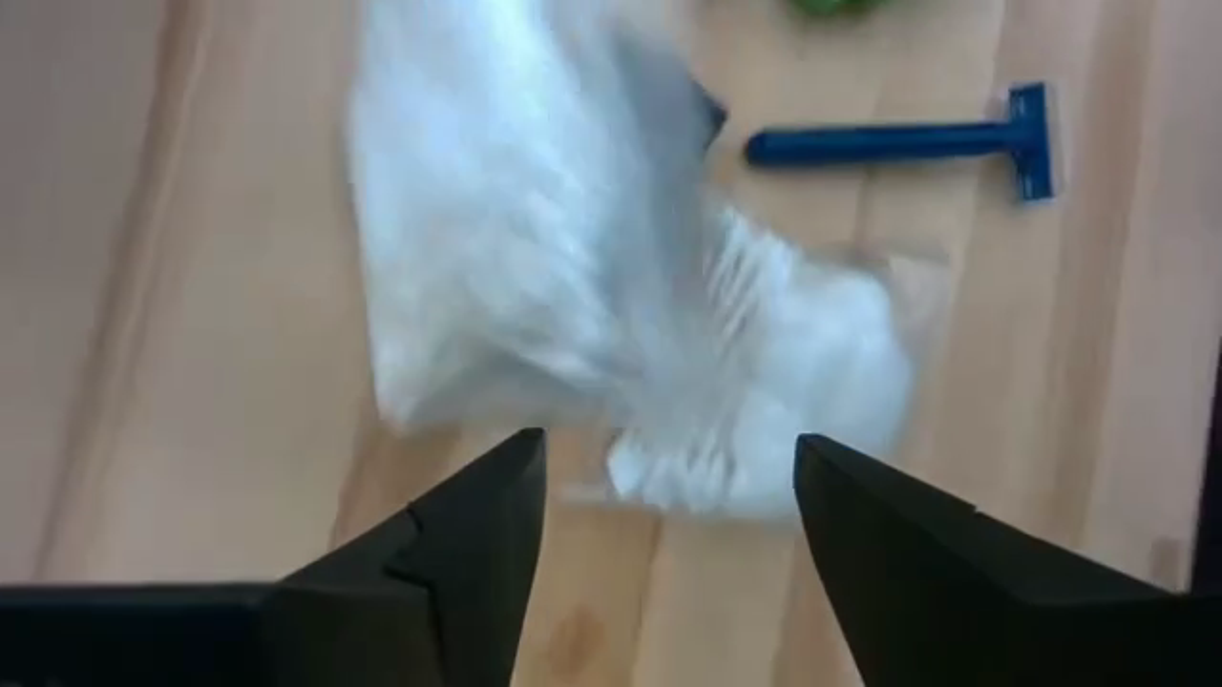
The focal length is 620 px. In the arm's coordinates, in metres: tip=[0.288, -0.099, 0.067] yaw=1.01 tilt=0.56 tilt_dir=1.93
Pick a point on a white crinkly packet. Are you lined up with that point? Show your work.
White crinkly packet: at (575, 287)
Where the gripper would land: (573, 438)
Gap right in the image ≈ -0.007 m
Gap up in the image ≈ 0.037 m
Image right, in the arm's axes = (cos(yaw), sin(yaw)) = (cos(1.01), sin(1.01)) = (0.532, 0.847)
Image up, in the arm's axes = (-sin(yaw), cos(yaw)) = (-0.847, 0.532)
Move = gap right * image right + gap up * image up = -0.007 * (0.532, 0.847) + 0.037 * (-0.847, 0.532) = (-0.035, 0.014) m
Target = tip + move = (0.288, -0.099) + (-0.035, 0.014) = (0.253, -0.085) m
Distance to move = sqrt((-0.035)^2 + 0.014^2) = 0.038 m
Lined up (within 0.02 m)? 0.038 >= 0.02, so no
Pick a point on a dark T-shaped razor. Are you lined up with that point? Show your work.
Dark T-shaped razor: at (917, 142)
Where the gripper would land: (573, 438)
Gap right in the image ≈ 0.103 m
Gap up in the image ≈ 0.091 m
Image right, in the arm's axes = (cos(yaw), sin(yaw)) = (cos(1.01), sin(1.01)) = (0.532, 0.847)
Image up, in the arm's axes = (-sin(yaw), cos(yaw)) = (-0.847, 0.532)
Move = gap right * image right + gap up * image up = 0.103 * (0.532, 0.847) + 0.091 * (-0.847, 0.532) = (-0.022, 0.136) m
Target = tip + move = (0.288, -0.099) + (-0.022, 0.136) = (0.266, 0.037) m
Distance to move = sqrt((-0.022)^2 + 0.136^2) = 0.138 m
Lined up (within 0.02 m)? 0.138 >= 0.02, so no
